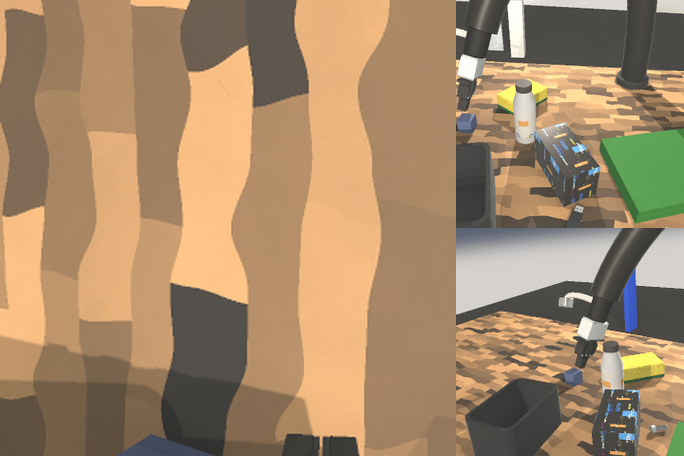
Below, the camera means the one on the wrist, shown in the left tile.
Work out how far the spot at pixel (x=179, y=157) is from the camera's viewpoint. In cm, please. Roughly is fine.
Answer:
That's 17 cm.
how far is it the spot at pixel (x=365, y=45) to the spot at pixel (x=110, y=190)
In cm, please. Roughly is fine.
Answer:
Approximately 10 cm.
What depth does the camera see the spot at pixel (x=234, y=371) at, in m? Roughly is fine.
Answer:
The spot at pixel (x=234, y=371) sits about 0.16 m away.
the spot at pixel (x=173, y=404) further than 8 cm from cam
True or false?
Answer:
True.
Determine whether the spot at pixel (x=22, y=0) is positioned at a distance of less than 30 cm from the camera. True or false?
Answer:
True.
